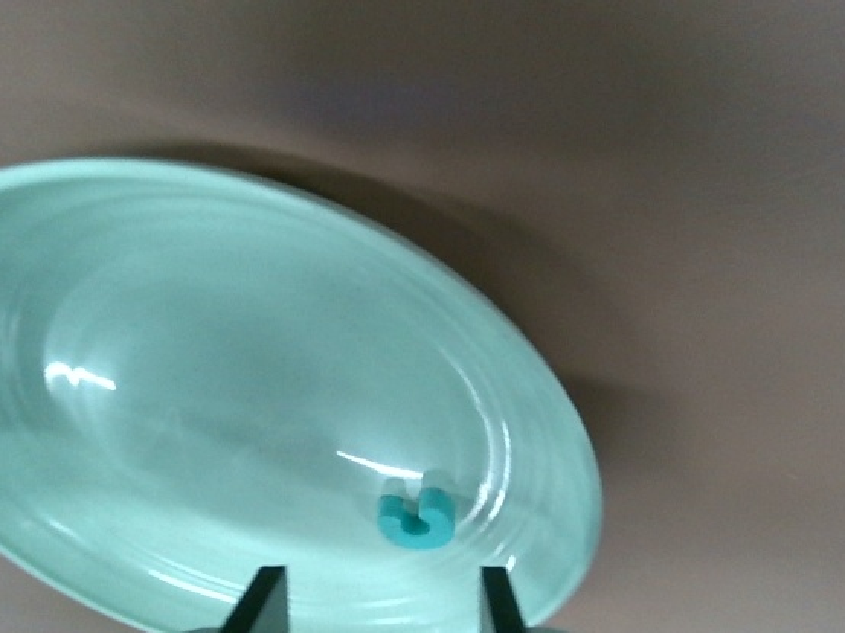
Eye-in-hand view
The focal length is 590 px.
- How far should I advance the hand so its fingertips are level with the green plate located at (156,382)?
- It's 0.016 m.
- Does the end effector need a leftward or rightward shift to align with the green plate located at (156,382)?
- Easy: left.
